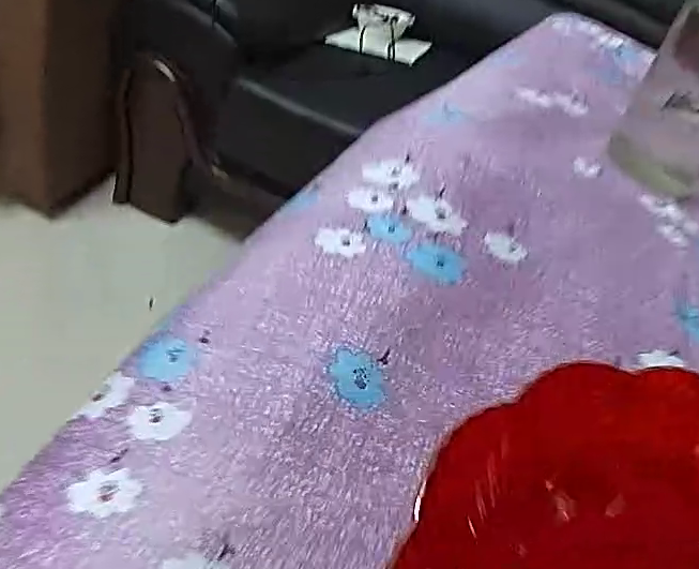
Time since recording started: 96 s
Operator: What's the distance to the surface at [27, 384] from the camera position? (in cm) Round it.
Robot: 106 cm
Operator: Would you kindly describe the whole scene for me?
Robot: A purple cloth with white and blue flowers stretches across the view, with a shiny red item with a scalloped edge at the lower right and a partly visible, blurry translucent object at the upper right. Behind it is a black sofa with a small white item on its seat, next to a brown piece of furniture on a pale floor.
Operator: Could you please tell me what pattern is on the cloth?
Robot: The cloth has a pattern of scattered flowers in white and blue.
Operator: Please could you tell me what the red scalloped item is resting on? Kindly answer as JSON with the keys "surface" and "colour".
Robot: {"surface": "flowered cloth", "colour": "purple"}
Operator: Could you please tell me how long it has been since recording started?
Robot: It has been 96 seconds since recording started.
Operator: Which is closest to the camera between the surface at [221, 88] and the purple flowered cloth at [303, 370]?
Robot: the purple flowered cloth at [303, 370]
